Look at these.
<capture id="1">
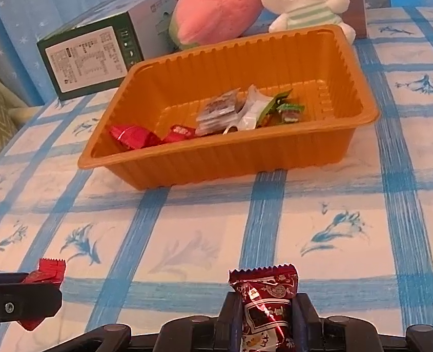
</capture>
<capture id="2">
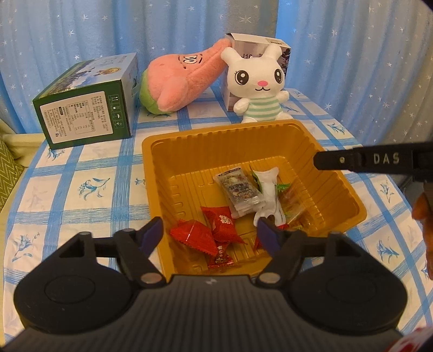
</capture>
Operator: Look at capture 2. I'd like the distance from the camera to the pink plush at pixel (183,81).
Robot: 38.7 cm
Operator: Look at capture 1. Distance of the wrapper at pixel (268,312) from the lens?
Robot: 13.1 cm
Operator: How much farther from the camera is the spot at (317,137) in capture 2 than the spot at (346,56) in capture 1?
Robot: 6.8 cm
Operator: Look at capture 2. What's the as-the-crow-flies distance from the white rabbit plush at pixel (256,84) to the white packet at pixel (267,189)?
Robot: 20.3 cm
